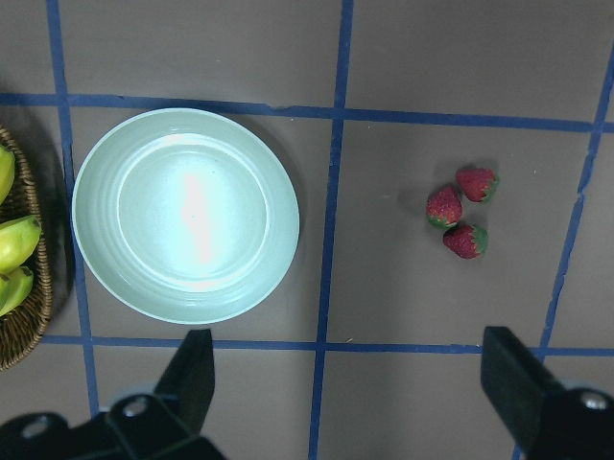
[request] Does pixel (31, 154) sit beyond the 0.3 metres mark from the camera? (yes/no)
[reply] Yes
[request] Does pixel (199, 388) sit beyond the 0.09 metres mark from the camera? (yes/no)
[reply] Yes
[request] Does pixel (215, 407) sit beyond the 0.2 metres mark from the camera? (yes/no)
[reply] Yes
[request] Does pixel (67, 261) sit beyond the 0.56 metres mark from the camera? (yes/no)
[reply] No
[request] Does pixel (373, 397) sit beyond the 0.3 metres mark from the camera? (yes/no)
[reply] Yes
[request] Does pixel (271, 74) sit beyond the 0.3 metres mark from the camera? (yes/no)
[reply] Yes
